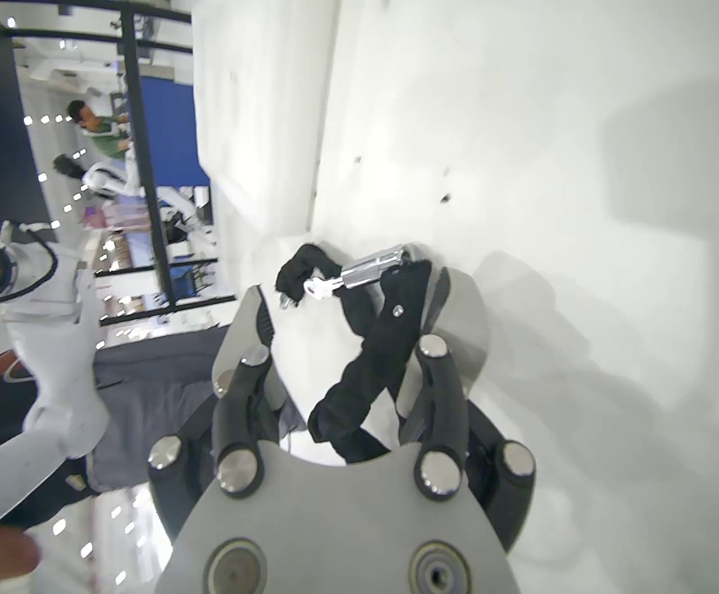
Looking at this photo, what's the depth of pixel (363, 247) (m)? Roughly 0.199 m from the viewpoint.
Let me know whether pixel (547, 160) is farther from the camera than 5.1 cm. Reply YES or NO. YES.
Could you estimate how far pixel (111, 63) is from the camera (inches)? Pixel (111, 63) sits about 119.6 in away.
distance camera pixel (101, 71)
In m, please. The depth is 3.025 m.
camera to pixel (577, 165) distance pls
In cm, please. Roughly 8.9 cm.
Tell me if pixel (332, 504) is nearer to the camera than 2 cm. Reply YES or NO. NO.
